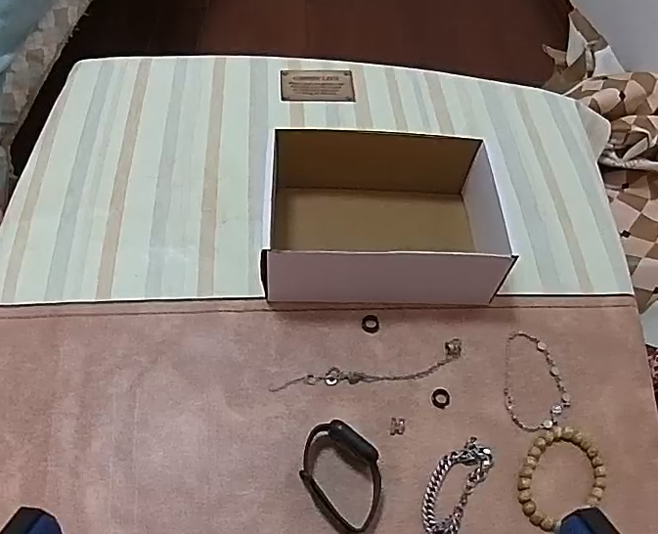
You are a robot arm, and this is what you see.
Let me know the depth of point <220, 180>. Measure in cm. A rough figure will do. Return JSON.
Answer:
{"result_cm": 52}
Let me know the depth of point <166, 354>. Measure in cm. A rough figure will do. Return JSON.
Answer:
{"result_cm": 43}
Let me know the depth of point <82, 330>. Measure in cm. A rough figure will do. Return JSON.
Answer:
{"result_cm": 43}
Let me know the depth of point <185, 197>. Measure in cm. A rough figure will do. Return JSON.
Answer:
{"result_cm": 51}
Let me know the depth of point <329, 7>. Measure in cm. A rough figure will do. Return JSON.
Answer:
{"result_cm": 145}
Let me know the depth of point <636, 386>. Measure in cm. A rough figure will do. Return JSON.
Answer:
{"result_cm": 44}
